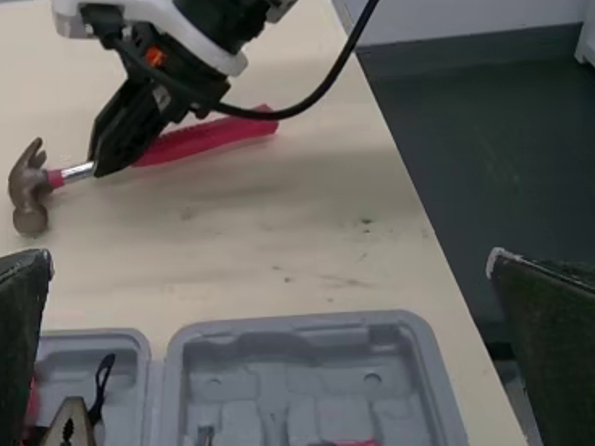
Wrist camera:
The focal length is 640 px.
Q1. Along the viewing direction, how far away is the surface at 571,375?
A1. Around 86 mm

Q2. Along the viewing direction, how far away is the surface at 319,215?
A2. Around 376 mm

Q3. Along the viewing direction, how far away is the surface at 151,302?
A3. Around 326 mm

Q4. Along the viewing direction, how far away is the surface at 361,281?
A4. Around 340 mm

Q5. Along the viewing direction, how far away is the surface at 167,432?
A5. Around 256 mm

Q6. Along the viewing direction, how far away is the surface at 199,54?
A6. Around 333 mm

